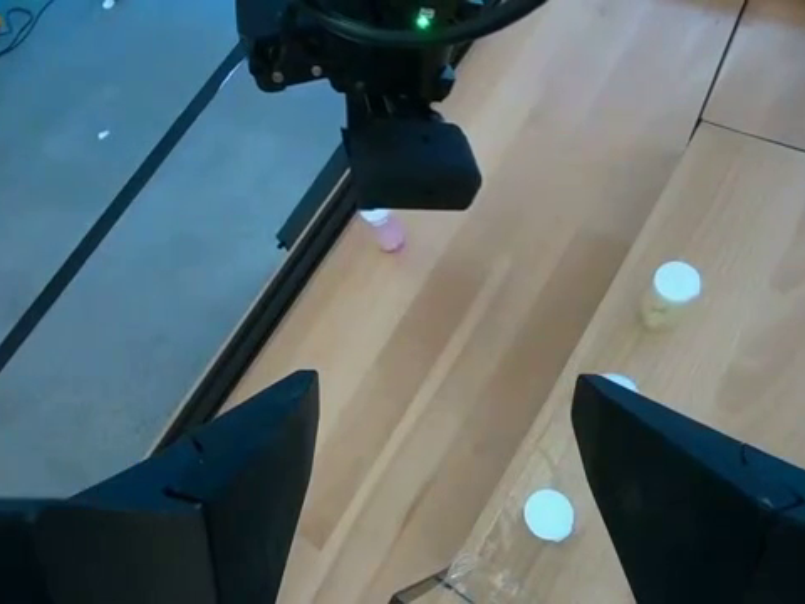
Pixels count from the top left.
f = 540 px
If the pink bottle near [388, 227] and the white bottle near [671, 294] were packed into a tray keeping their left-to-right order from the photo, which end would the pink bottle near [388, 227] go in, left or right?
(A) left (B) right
(A)
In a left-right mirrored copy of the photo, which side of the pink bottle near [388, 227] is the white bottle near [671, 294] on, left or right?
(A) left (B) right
(A)
